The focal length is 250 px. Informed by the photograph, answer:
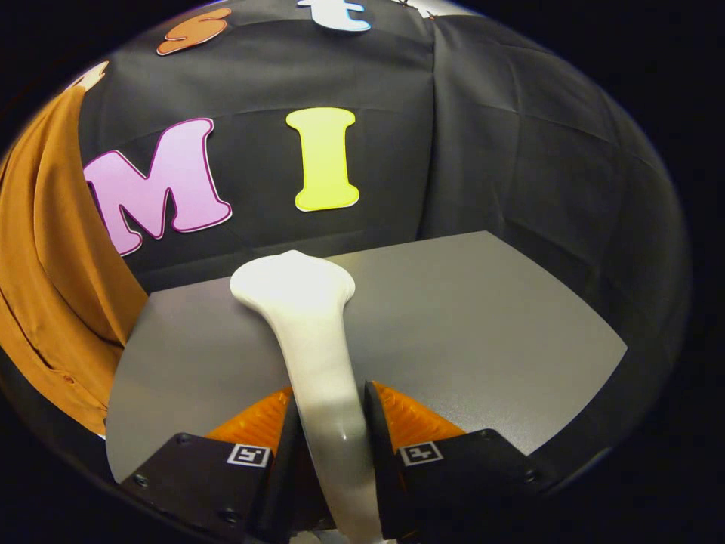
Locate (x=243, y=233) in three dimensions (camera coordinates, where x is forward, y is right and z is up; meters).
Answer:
(0.579, -0.303, 0.119)

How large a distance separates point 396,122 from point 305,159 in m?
0.292

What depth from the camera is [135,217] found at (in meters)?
0.397

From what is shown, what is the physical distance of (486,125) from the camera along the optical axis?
506mm

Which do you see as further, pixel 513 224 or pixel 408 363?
pixel 513 224

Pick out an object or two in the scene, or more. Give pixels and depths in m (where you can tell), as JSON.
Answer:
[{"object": "grey table", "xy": [489, 326], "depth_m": 0.186}, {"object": "steamer", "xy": [316, 356]}, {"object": "shirt", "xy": [47, 287]}]

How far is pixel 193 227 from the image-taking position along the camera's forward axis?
0.502 metres

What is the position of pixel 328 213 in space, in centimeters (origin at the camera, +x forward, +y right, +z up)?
(65.9, -9.2, 18.5)

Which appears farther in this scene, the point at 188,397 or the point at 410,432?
the point at 188,397

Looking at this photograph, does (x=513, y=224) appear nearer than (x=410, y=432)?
No

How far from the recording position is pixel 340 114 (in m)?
0.501

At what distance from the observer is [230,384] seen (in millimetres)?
145

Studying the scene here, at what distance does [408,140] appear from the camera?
62.2 centimetres

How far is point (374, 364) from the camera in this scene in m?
0.165

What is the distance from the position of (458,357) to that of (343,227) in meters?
0.600

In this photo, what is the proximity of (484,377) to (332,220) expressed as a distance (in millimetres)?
614

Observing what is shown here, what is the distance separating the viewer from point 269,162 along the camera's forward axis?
50.7cm

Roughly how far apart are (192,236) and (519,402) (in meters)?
0.693
